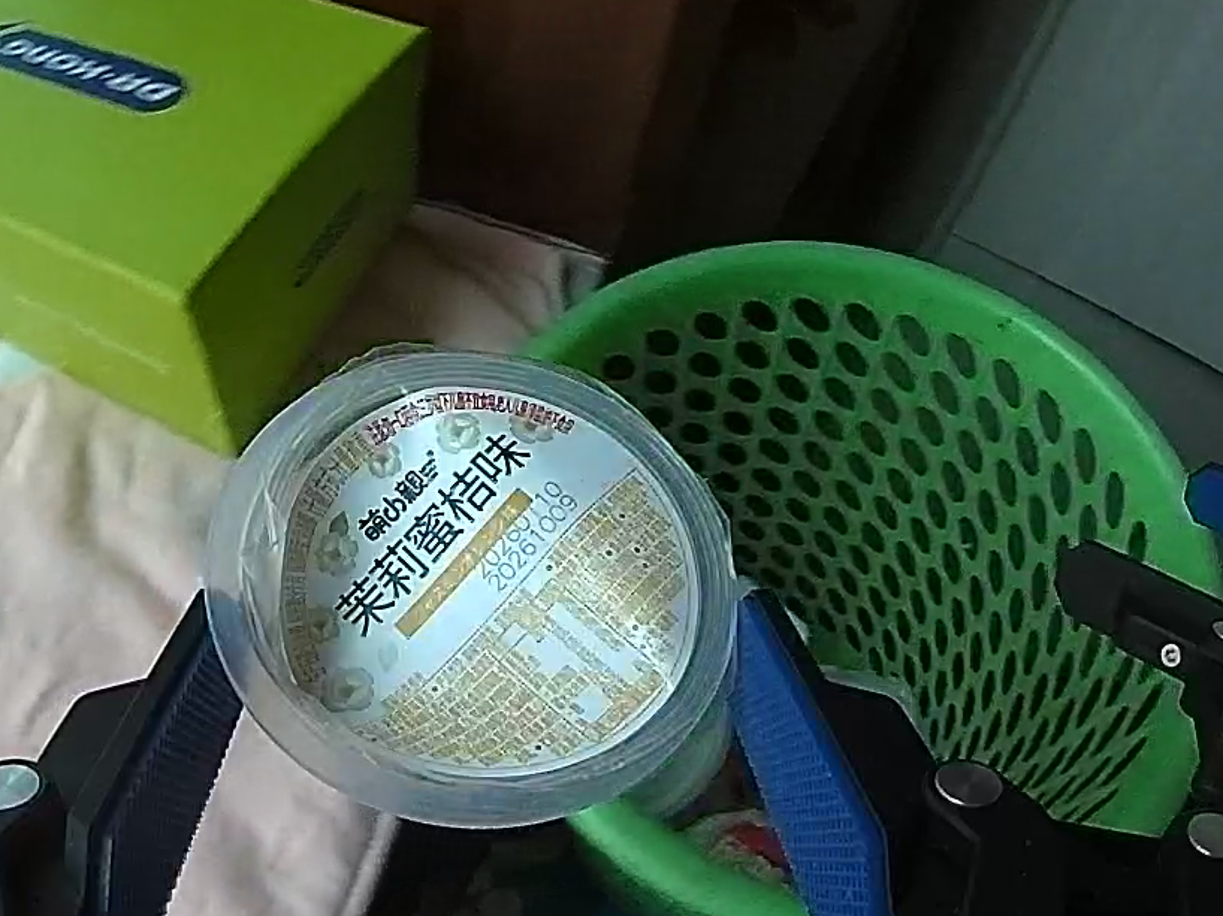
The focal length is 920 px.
Destination is the white lid. Moving the green basket at column 900, row 440 there: closer to the camera or farther from the camera? Format: JSON

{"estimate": "closer"}

From the camera's view, does the green basket at column 900, row 440 sit to the right or to the left of the yellow-green box at column 145, row 169? Format: JSON

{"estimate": "right"}

Going by the image alone, is the white lid on the right or the left of the green basket at column 900, row 440? Format: JSON

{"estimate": "left"}

Hey, in this wrist-cam shot, is the yellow-green box at column 145, row 169 down or up from the green basket at column 900, row 440? Format: JSON

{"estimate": "up"}

In this gripper camera view, is the white lid too wide to fit between fingers that open to 7 in? Format: JSON

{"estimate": false}

camera-relative depth of the green basket at column 900, row 440 versus the yellow-green box at column 145, row 169: farther or closer? Format: JSON

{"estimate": "farther"}

To put the yellow-green box at column 145, row 169 at the white lid, which way in the frame must it move? Answer with up or down. Format: JSON

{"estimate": "down"}

